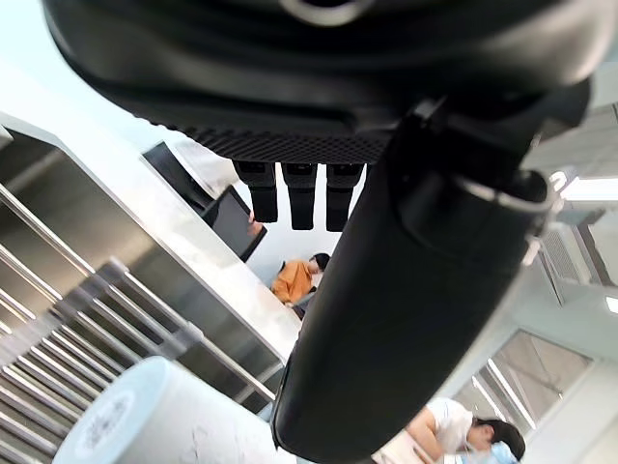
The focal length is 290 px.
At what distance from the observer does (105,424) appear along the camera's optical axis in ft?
0.532

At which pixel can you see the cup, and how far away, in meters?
(146, 417), 0.145 meters

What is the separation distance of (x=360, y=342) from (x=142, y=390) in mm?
169

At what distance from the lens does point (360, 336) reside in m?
0.061

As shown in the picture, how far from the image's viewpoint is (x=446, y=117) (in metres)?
0.045

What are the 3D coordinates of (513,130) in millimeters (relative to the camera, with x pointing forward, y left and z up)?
(45, -30, 18)

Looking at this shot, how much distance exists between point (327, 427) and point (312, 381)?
0.056 ft

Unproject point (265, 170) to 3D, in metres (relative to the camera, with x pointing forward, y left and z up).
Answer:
(0.125, 0.025, 0.032)

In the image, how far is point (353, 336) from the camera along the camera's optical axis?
0.062 m

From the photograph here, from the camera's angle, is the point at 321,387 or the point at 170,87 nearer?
the point at 170,87

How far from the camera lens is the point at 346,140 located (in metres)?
0.064

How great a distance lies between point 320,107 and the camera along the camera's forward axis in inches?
1.88

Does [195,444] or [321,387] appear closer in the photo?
[321,387]

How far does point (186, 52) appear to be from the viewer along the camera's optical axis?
0.132 ft

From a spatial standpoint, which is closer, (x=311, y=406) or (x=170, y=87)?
(x=170, y=87)

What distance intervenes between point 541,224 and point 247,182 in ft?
0.382

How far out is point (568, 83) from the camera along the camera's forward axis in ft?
0.134

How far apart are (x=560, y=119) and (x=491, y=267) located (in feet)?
0.082
